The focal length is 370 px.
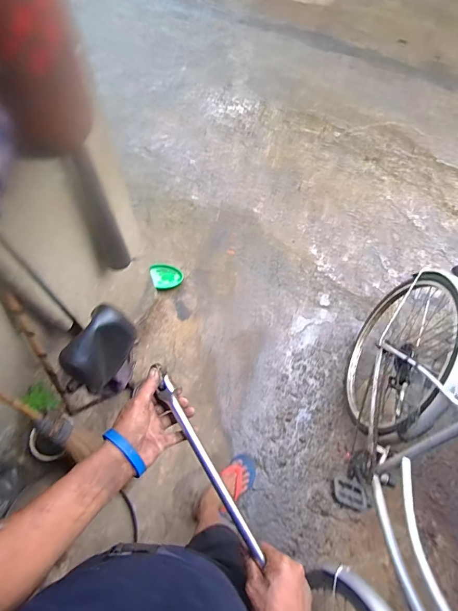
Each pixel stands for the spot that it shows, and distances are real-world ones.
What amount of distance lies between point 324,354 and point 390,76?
5.855 feet

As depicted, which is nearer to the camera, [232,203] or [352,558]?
[352,558]

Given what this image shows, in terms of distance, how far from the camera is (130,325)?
976mm

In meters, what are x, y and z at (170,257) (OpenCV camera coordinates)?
(-0.269, -0.223, 1.717)

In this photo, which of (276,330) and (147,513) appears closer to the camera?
(147,513)

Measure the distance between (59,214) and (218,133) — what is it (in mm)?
1541

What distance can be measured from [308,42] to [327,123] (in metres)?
0.61

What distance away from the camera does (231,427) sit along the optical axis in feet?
4.60

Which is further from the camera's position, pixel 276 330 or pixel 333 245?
pixel 333 245

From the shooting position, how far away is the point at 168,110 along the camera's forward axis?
7.312 ft

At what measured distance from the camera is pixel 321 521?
4.218 ft

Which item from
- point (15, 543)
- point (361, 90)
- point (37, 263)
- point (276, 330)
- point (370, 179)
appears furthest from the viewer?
point (361, 90)

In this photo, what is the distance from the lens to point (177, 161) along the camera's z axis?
2048 millimetres

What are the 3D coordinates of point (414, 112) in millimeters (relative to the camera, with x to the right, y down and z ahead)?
(1060, -1107, 2121)

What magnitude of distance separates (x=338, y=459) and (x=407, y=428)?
0.39m

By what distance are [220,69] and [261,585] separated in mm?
2626

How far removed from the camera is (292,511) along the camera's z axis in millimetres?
1283

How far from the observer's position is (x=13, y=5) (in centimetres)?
40.3

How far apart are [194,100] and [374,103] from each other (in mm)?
1070

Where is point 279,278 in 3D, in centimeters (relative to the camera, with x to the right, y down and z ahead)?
(22.9, -12.5, 169.1)

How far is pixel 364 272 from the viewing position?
1744 millimetres

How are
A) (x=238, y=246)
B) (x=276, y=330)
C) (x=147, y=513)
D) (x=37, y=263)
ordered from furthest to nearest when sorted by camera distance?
(x=238, y=246) → (x=276, y=330) → (x=147, y=513) → (x=37, y=263)

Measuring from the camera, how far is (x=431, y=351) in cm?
110.0
